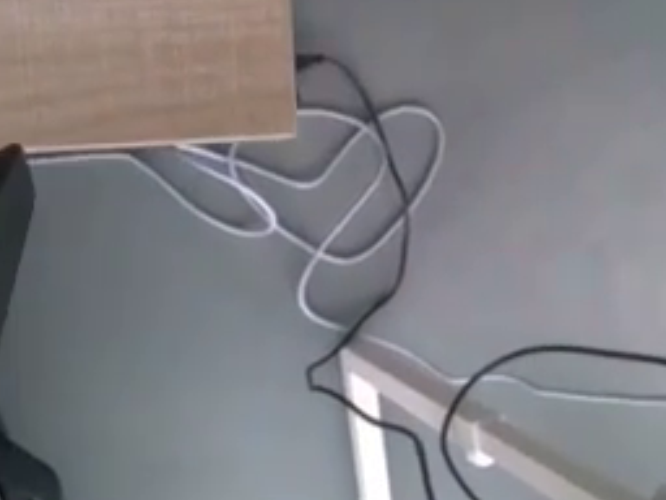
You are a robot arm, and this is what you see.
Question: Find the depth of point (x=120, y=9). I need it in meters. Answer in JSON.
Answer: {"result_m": 0.297}

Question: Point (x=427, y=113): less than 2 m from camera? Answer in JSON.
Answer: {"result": true}

